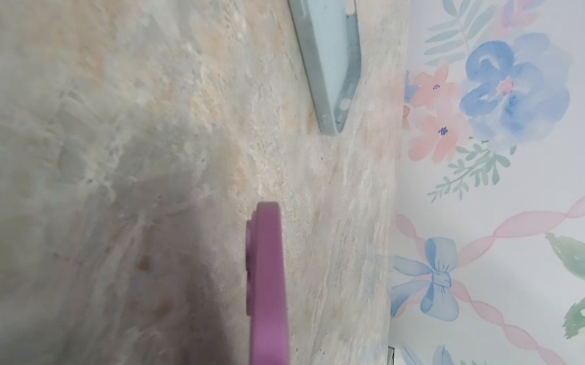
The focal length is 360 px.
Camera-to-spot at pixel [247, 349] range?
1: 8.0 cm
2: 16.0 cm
2
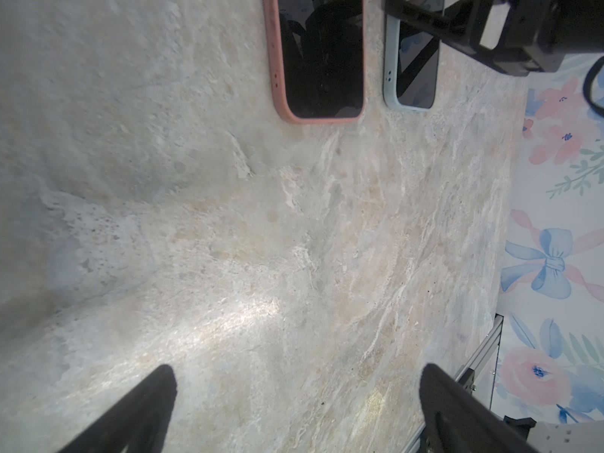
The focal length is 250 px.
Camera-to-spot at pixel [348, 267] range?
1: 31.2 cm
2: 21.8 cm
2
